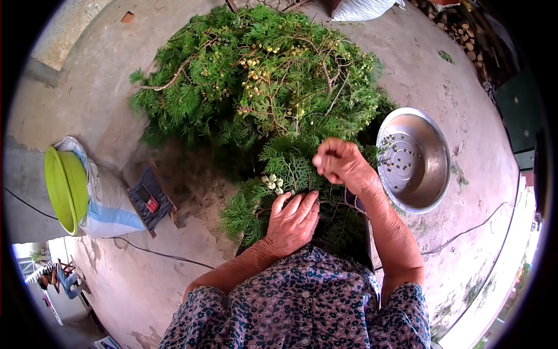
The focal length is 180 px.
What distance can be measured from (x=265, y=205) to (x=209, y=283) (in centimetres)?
19.8

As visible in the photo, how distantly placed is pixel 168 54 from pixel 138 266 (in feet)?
4.389

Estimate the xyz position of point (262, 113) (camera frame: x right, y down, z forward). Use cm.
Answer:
(-4.1, -18.7, 53.3)

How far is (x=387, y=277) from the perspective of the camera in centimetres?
26.1

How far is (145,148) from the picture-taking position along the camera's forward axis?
2.907ft

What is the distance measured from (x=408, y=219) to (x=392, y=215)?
0.670 m

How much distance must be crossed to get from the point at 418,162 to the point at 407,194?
7.96 inches

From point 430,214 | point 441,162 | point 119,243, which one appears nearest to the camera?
point 441,162

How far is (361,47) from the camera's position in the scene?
0.792 metres

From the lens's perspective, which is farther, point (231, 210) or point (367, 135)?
point (367, 135)

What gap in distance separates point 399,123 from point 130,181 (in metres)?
1.561

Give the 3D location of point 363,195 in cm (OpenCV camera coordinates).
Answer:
(15.0, 3.7, 27.5)

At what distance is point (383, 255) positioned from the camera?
262 millimetres

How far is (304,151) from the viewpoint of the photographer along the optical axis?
35.5cm

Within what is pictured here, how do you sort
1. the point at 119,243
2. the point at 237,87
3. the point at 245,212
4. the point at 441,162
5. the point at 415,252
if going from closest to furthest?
1. the point at 415,252
2. the point at 245,212
3. the point at 237,87
4. the point at 441,162
5. the point at 119,243

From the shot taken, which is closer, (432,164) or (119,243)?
(432,164)

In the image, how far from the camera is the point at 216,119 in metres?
0.682

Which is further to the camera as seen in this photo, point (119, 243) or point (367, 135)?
point (119, 243)

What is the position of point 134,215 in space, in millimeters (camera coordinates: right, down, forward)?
(-812, 242, 770)

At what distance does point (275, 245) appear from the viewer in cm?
31.7

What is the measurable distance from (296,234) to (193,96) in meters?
0.622

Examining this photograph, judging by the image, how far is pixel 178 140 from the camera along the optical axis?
2.746ft

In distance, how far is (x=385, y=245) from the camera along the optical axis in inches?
10.09
